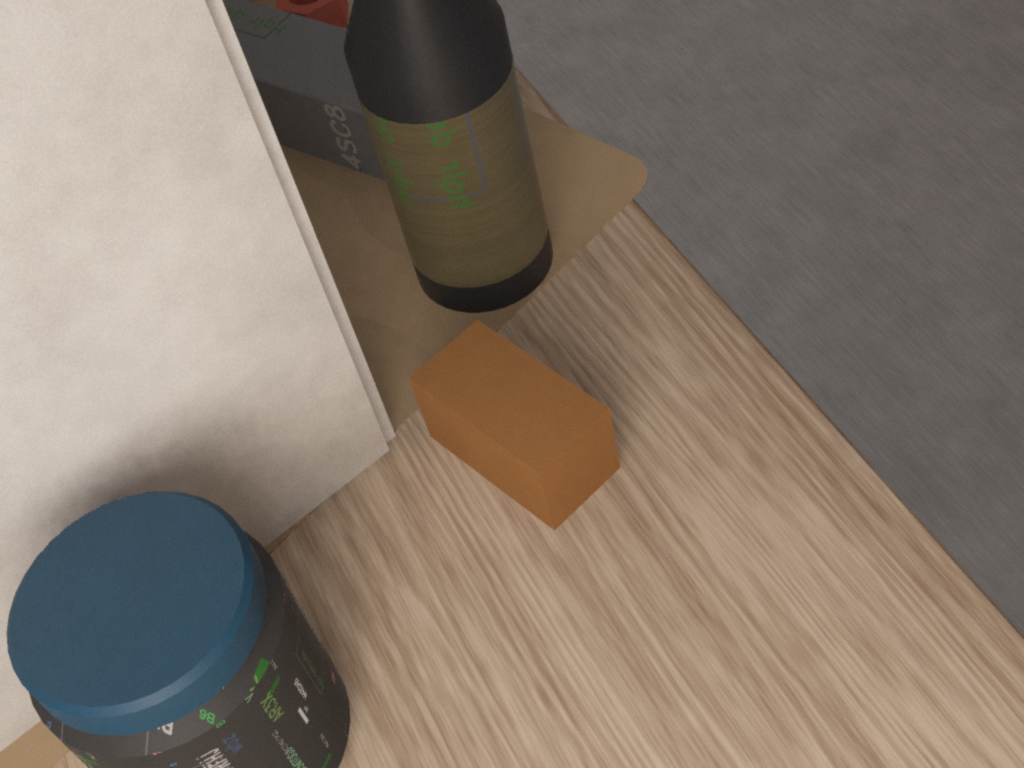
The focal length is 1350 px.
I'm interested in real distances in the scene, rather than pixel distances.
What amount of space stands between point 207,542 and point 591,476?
14.8 cm

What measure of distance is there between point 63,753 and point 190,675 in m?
0.128

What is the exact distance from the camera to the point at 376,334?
0.537 meters

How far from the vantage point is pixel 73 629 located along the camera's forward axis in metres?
0.359

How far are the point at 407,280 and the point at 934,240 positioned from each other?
2.971 feet

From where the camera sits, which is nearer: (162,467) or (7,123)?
(7,123)

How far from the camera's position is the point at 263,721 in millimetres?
372

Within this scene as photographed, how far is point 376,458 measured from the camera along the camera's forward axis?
19.59 inches

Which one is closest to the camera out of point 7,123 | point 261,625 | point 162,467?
point 7,123

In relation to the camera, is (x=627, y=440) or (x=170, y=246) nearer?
(x=170, y=246)

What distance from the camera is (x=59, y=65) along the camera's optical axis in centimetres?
33.0

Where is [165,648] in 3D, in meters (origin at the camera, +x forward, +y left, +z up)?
(0.351, 0.090, -0.069)

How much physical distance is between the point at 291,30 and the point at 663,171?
888mm

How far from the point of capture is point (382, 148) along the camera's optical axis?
1.581 ft

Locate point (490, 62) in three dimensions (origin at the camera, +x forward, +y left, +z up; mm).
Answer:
(454, 7, 108)

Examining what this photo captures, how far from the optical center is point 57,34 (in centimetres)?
32.5

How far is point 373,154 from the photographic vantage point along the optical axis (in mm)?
582
